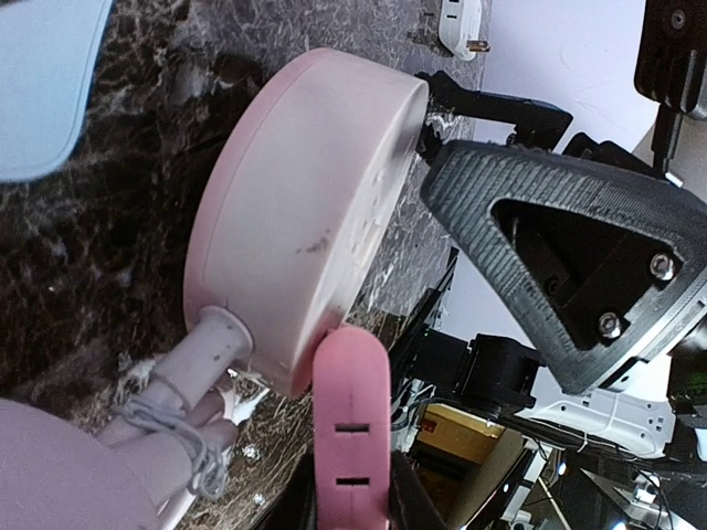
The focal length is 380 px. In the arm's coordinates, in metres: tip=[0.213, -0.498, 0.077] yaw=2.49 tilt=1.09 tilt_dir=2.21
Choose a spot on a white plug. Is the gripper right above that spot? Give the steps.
White plug: at (460, 19)
Going straight down, the gripper lands at: (187, 375)
Gap right in the picture ≈ 0.244 m
Gap up in the picture ≈ 0.099 m
Picture right, in the arm's axes = (cos(yaw), sin(yaw)) = (cos(2.49), sin(2.49)) = (-0.795, 0.606)
Picture up, in the arm's axes = (-sin(yaw), cos(yaw)) = (-0.606, -0.795)
Move = gap right × picture right + gap up × picture up = 0.244 × (-0.795, 0.606) + 0.099 × (-0.606, -0.795) = (-0.254, 0.069) m
Goal = tip + move = (0.213, -0.498) + (-0.254, 0.069) = (-0.041, -0.429) m
Length of the move = √((-0.254)² + 0.069²) = 0.263 m
Lined up (within 0.02 m)? 0.263 ≥ 0.02, so no
